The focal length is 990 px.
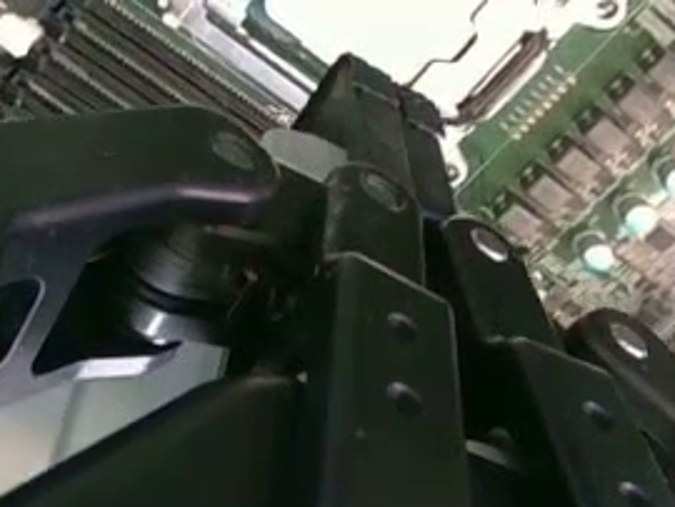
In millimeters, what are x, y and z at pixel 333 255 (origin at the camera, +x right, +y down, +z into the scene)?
(0, 0, 106)

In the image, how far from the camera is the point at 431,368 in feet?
0.306

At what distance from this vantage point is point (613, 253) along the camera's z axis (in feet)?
0.871

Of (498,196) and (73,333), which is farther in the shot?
(498,196)

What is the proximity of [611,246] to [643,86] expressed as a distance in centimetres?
4.8

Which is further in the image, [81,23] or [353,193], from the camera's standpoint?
[81,23]

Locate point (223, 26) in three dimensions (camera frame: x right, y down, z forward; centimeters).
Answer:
(-2.7, -5.4, 23.2)

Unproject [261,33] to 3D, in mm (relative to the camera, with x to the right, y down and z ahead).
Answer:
(-18, -52, 230)

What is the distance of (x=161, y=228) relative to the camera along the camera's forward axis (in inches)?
4.22

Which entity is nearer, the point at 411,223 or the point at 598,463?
the point at 598,463

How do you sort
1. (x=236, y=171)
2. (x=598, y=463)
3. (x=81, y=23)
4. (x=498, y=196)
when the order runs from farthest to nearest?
(x=498, y=196), (x=81, y=23), (x=236, y=171), (x=598, y=463)

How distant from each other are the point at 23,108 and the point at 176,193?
0.153 meters

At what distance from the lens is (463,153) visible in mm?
256

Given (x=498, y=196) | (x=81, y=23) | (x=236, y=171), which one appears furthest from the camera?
(x=498, y=196)

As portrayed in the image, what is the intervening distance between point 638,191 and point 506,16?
0.065 meters

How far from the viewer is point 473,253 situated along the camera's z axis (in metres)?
0.127

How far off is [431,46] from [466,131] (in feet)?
0.085

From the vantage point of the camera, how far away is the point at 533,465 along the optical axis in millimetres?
94

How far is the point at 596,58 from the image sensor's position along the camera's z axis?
0.795 feet

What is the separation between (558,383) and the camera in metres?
0.101

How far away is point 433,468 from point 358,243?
0.037m

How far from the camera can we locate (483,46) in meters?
0.232

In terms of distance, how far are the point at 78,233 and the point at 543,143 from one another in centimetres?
18.0
